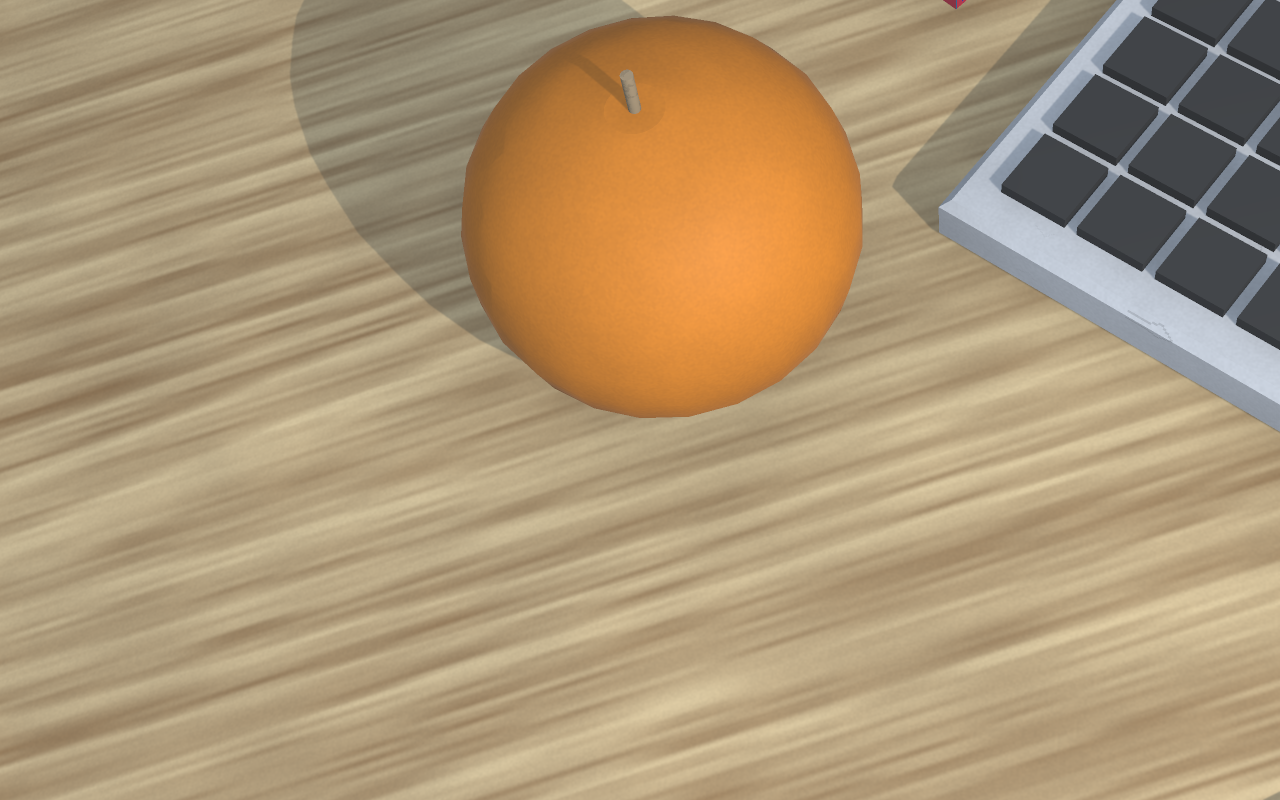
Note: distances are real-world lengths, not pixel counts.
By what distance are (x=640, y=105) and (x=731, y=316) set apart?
0.141 ft

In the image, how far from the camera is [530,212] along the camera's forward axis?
36.6 cm

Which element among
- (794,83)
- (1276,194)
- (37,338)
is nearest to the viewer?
(794,83)

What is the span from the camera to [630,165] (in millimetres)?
360

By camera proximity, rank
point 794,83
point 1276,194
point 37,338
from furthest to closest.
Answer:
point 37,338 > point 1276,194 > point 794,83

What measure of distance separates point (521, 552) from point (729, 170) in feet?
0.321

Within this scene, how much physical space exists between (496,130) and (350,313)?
0.081 m

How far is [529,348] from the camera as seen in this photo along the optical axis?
1.249ft

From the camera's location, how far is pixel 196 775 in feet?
1.298

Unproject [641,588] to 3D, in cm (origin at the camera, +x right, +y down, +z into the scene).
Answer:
(0.0, 3.9, 40.1)

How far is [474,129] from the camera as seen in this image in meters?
0.463

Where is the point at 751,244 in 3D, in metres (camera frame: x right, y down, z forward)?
(0.021, -0.029, 0.361)

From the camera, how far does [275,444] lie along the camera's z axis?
1.410ft

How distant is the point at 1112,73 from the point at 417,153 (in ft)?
0.528

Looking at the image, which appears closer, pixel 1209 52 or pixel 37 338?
pixel 1209 52

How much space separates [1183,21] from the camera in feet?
1.400

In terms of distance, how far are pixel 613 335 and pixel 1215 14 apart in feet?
0.529

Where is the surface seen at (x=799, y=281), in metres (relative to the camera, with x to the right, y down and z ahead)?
(0.030, -0.022, 0.369)

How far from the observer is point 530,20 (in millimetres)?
476

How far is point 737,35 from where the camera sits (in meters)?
0.384

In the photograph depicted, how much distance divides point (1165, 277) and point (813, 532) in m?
0.089

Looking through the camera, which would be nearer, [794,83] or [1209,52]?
[794,83]
